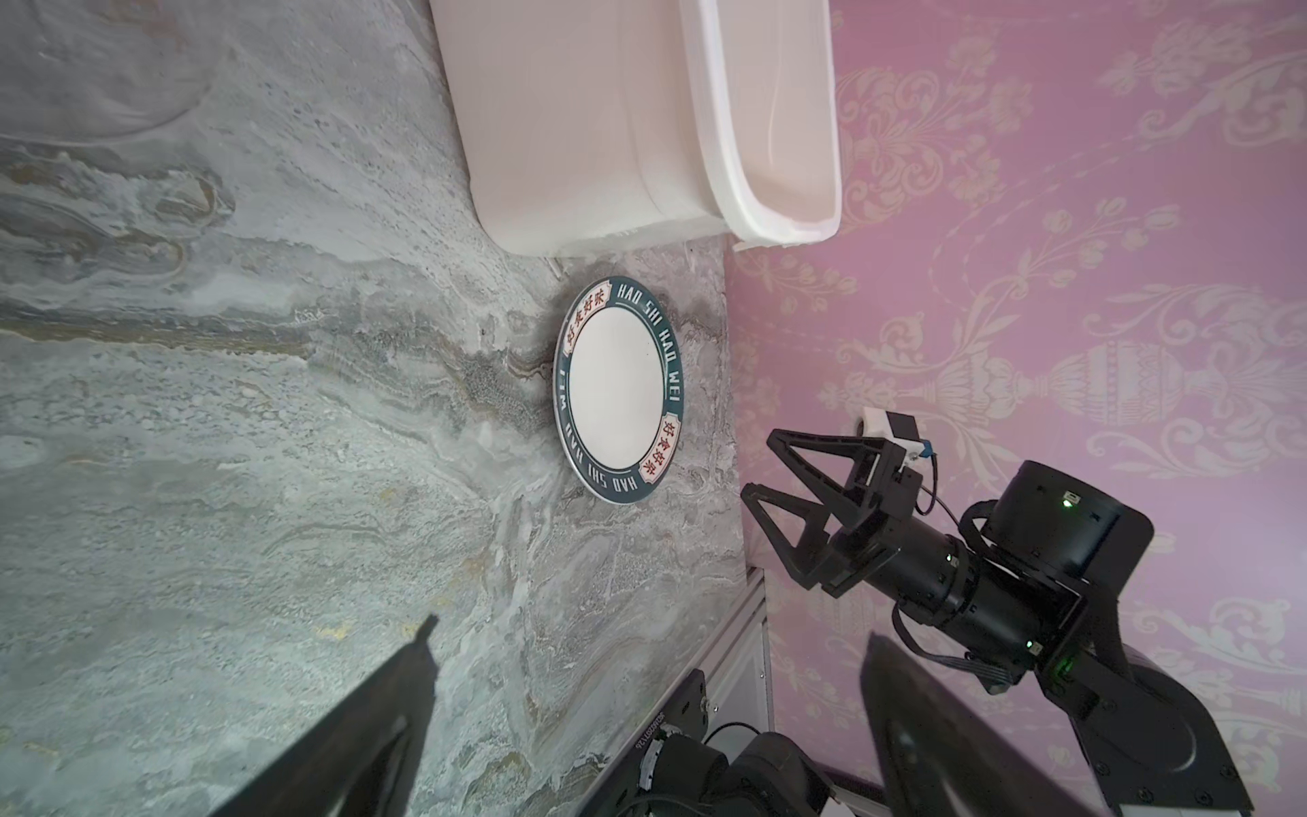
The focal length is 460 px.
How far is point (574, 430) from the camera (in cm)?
35.2
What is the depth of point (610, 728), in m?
0.390
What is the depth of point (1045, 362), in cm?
49.0
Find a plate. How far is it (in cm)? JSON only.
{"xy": [619, 376], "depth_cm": 40.6}
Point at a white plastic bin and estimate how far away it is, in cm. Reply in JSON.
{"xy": [647, 117], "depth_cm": 19.5}
